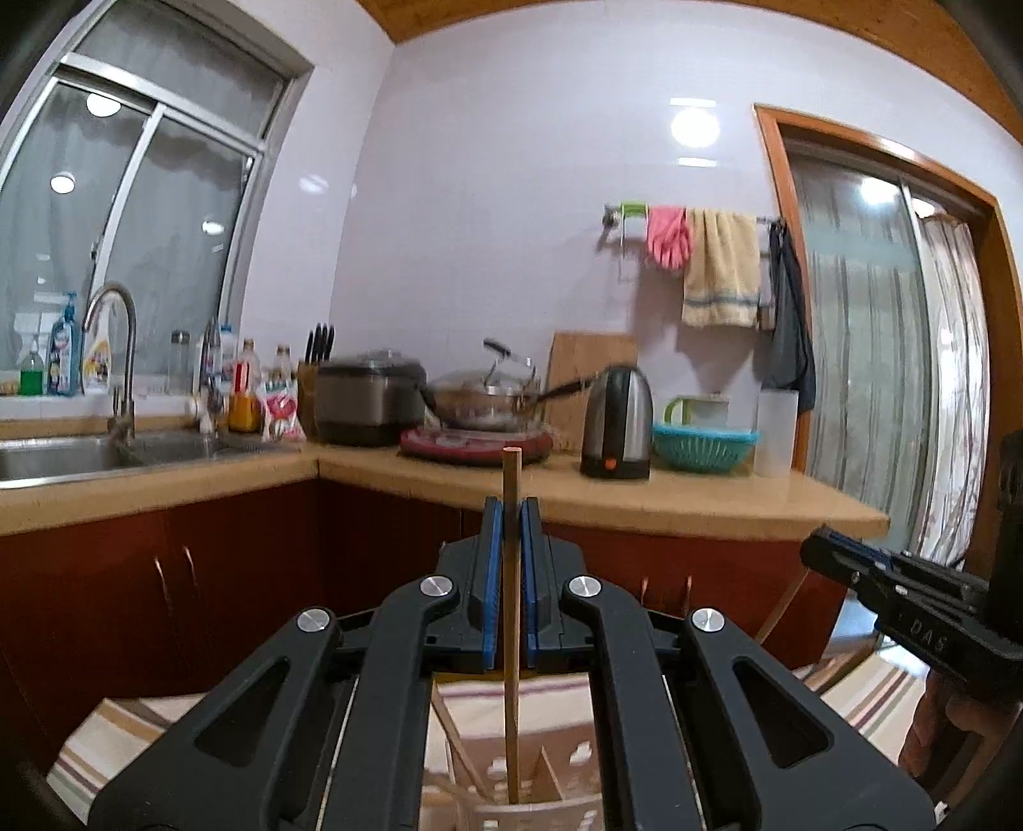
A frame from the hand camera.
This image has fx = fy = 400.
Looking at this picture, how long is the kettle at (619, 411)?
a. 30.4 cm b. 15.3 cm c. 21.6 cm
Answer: c.
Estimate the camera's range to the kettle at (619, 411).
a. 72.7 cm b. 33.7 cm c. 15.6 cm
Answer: a.
